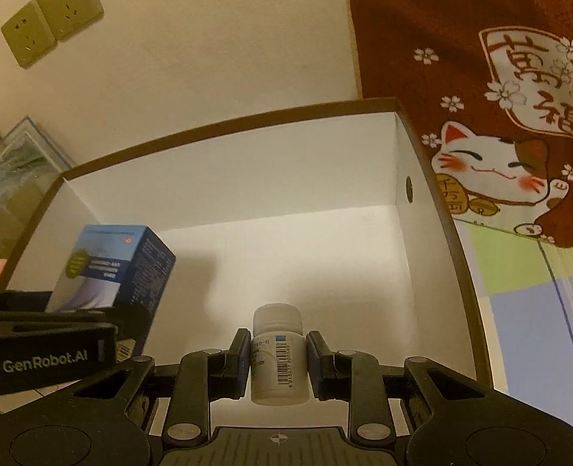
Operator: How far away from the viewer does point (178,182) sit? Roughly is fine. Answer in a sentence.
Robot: The range from the camera to point (178,182) is 0.30 meters.
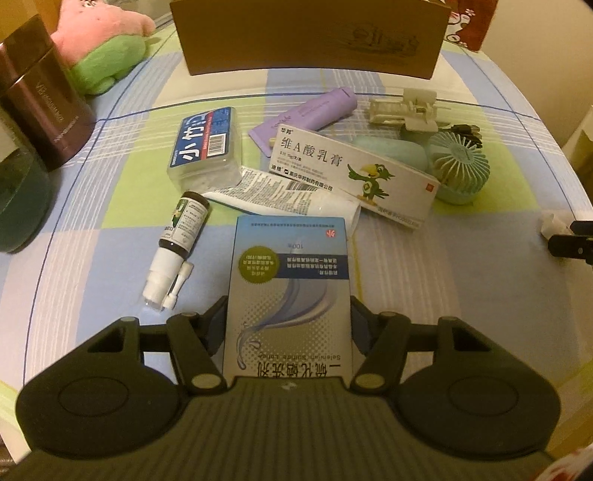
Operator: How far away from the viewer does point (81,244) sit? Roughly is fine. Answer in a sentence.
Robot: The range from the camera to point (81,244) is 0.20 meters.
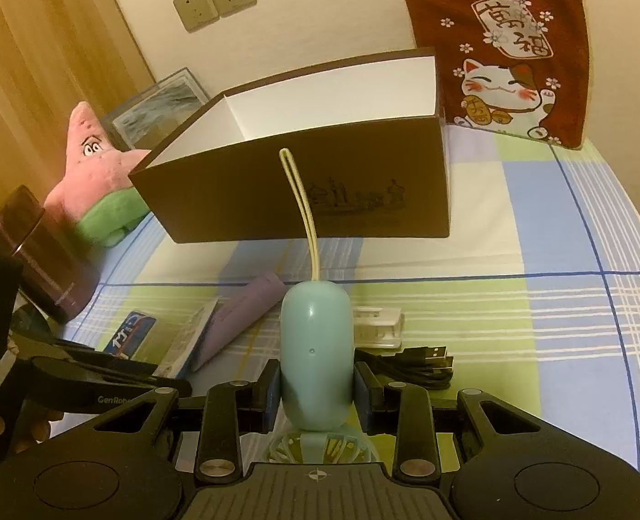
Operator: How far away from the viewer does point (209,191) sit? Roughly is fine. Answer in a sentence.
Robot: The range from the camera to point (209,191) is 0.34 meters.
